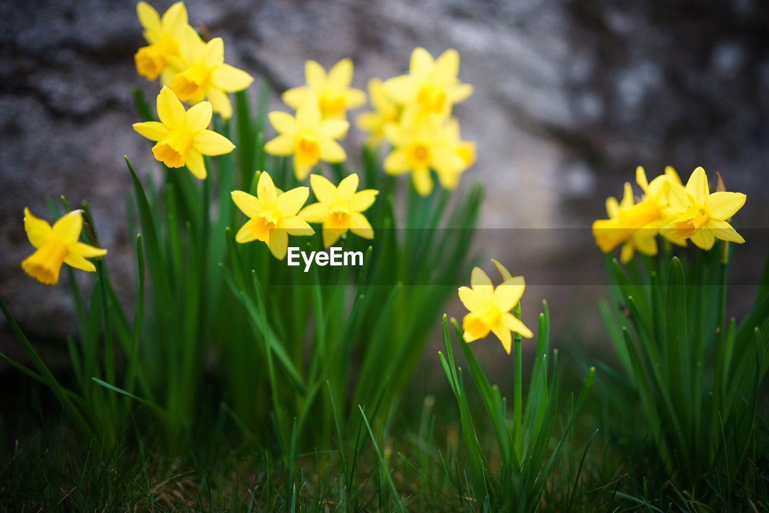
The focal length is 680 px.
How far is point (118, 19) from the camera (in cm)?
65.3
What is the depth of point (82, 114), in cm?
64.5
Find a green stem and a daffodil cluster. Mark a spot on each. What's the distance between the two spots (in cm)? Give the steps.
Green stem: pixel (518, 390), depth ~ 42.9 cm
Daffodil cluster: pixel (668, 214), depth ~ 46.3 cm
Difference in the image plane ~ 15.7 cm
Depth difference = 46.3 - 42.9 = 3.4 cm
Total distance = sqrt(difference in the image plane**2 + depth difference**2) = sqrt(15.7**2 + 3.4**2) = 16.1 cm
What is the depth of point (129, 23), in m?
0.657
